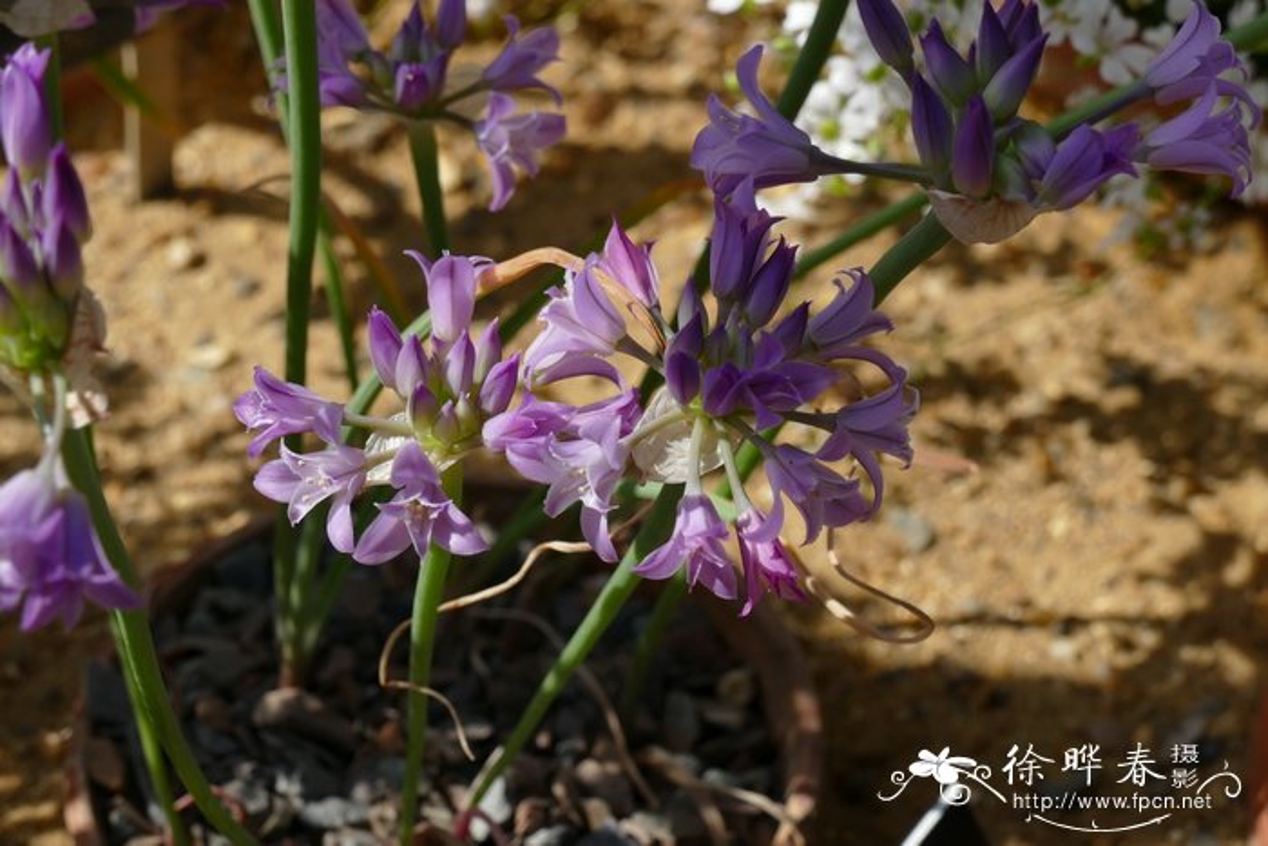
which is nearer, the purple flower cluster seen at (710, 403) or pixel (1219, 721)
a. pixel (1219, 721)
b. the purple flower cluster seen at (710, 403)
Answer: b
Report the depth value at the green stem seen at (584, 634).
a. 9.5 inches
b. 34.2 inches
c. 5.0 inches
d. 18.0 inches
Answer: d
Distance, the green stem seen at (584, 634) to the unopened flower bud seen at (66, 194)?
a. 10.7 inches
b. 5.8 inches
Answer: b
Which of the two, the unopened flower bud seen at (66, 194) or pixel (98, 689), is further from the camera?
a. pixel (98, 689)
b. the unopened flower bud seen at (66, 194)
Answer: a
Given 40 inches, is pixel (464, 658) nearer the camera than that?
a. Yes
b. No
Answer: a
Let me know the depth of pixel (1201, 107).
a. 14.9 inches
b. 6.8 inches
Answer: a
